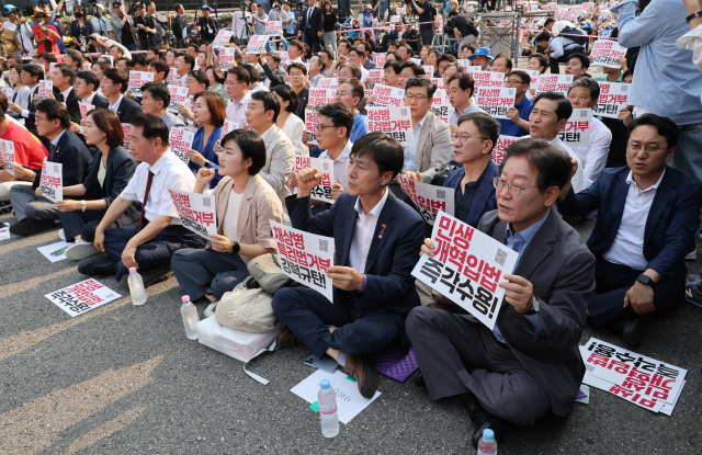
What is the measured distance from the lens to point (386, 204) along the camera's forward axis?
3.36 meters

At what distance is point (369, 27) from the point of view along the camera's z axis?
2109 centimetres

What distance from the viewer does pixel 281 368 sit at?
138 inches

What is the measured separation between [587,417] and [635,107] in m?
3.10

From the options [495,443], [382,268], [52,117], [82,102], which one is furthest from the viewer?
[82,102]

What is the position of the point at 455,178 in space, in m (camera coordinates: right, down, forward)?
(0.89, -0.42, 4.22)

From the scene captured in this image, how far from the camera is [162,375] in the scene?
353 cm

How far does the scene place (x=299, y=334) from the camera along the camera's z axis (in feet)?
11.5

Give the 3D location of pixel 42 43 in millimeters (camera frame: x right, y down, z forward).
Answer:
(-9353, -5582, 15102)

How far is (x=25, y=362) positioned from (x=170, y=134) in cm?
340

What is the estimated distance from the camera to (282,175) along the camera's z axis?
5.50 meters

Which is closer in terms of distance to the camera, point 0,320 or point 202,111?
point 0,320

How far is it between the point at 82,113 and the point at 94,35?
8481 millimetres

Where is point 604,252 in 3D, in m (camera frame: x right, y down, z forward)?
(1.99, 0.20, 3.90)

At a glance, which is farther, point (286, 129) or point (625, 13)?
point (286, 129)

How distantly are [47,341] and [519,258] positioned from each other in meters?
3.74

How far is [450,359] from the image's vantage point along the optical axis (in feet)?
9.59

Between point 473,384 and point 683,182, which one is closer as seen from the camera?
point 473,384

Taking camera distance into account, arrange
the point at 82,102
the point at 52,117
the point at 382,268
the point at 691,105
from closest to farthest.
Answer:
the point at 382,268 → the point at 691,105 → the point at 52,117 → the point at 82,102

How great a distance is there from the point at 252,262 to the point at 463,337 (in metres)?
1.76

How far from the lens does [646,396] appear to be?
3018 millimetres

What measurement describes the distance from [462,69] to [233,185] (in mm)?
5406

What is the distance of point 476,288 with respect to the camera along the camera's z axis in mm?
2555
